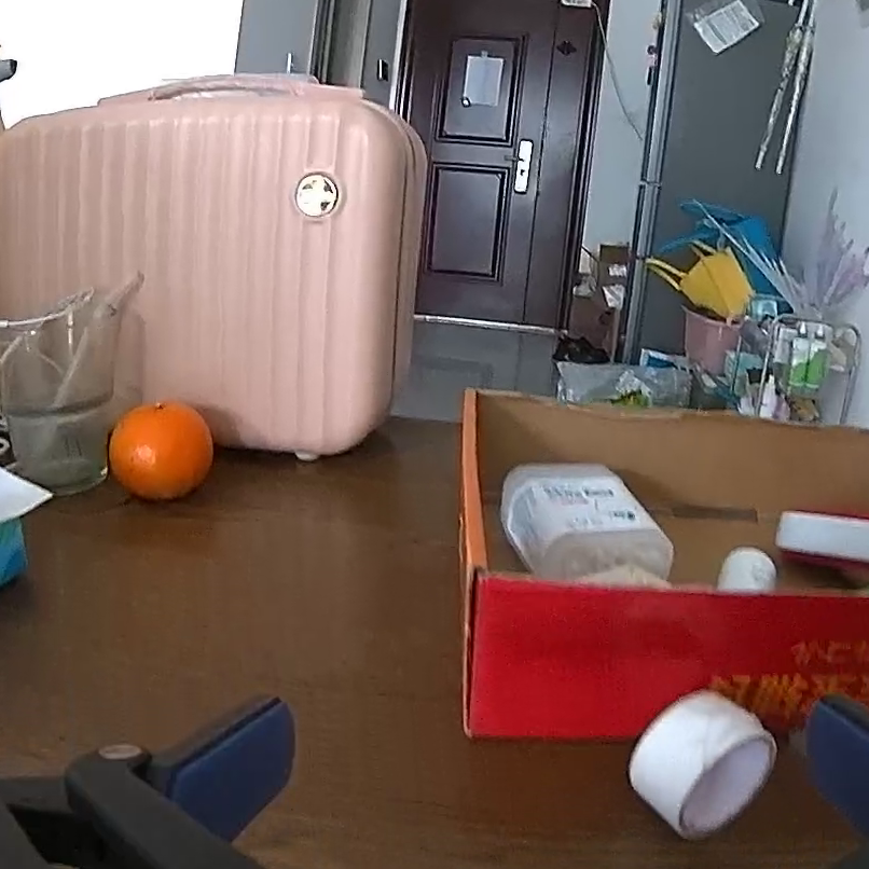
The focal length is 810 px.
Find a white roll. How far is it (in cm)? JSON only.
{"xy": [705, 757], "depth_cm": 24.3}
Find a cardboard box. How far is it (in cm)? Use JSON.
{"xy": [555, 660], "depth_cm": 28.2}
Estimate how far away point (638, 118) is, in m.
4.340
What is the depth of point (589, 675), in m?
0.287
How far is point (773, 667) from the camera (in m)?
0.294
